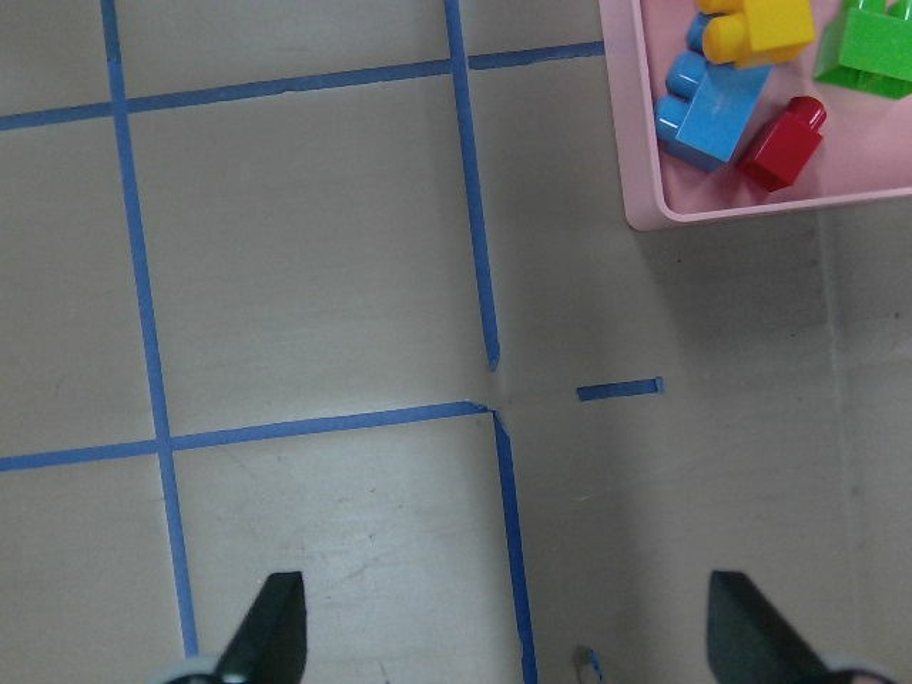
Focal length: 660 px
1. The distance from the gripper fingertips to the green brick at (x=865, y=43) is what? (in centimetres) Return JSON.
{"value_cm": 44.6}
